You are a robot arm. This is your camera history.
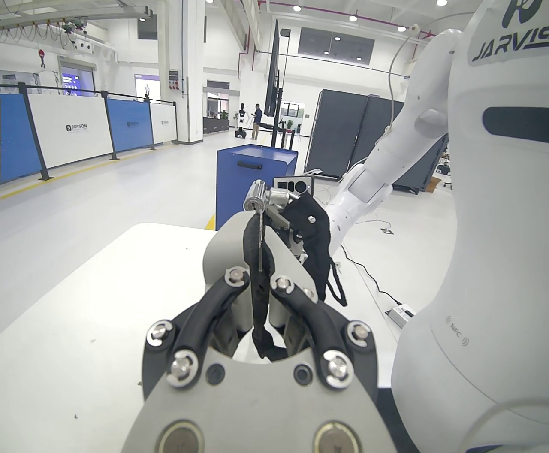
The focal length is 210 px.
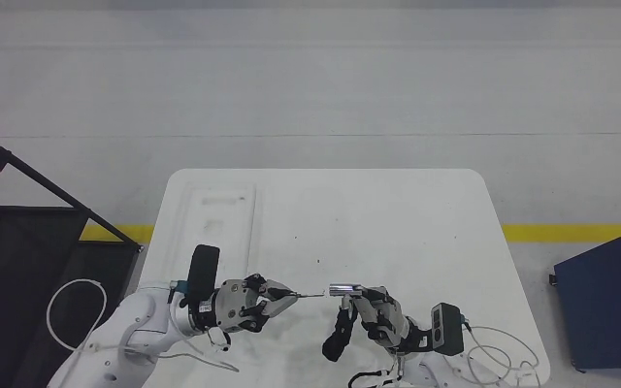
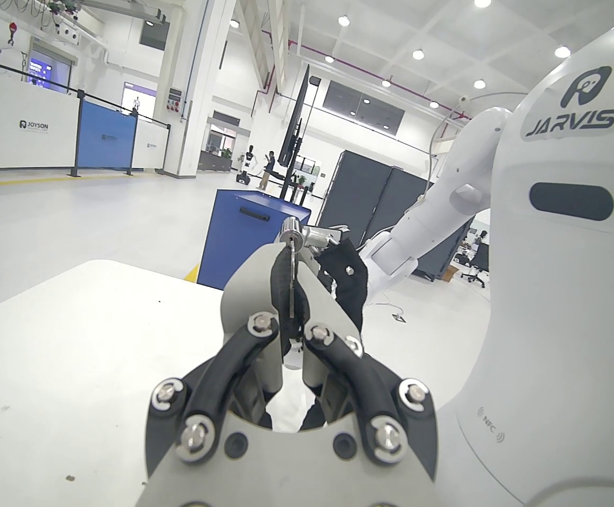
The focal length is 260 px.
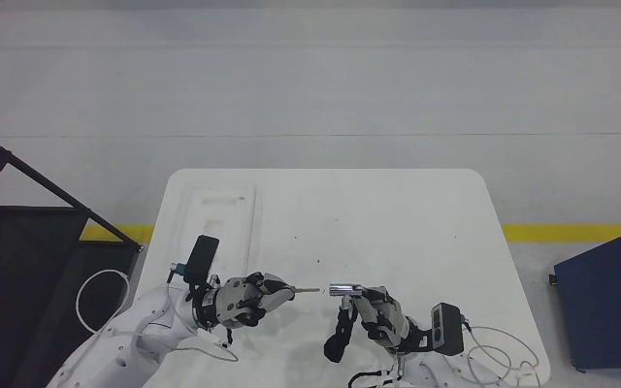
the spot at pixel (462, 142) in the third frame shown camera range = 41 cm
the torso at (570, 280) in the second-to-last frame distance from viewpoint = 19 cm
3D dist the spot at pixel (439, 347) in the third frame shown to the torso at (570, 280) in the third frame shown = 257 cm
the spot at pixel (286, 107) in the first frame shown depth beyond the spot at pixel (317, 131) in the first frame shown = 219 cm
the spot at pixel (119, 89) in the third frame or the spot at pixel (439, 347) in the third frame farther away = the spot at pixel (119, 89) in the third frame
